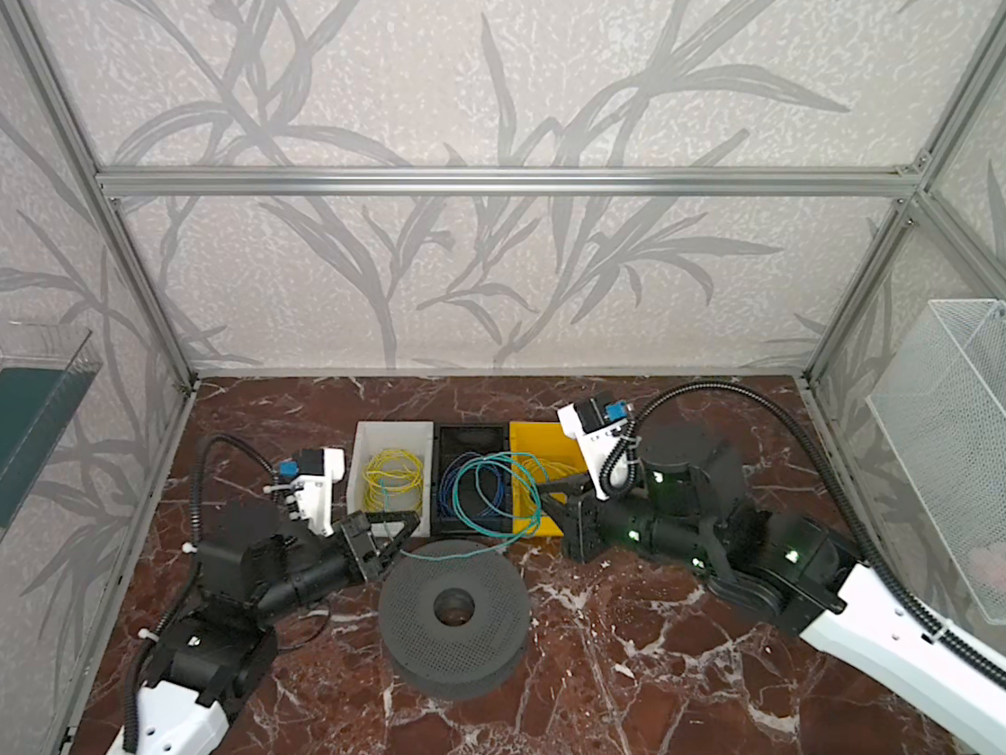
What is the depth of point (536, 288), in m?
1.15
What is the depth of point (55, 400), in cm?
70.4
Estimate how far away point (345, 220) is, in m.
1.04
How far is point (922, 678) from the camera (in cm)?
44.5
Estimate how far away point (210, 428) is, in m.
1.16
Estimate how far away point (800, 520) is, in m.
0.49
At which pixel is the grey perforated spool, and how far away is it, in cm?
(454, 615), 92.7 cm
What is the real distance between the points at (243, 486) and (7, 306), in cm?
41.0
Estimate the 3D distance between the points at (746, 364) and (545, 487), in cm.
78.9
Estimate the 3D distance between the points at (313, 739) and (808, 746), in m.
0.62
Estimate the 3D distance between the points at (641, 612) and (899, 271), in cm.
68.5
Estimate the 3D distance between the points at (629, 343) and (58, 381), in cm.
91.5
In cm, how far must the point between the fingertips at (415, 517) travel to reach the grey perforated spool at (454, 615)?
27.1
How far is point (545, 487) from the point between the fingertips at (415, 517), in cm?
15.0
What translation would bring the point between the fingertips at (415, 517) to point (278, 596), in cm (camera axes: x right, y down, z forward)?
-11.4, 5.6, -11.7
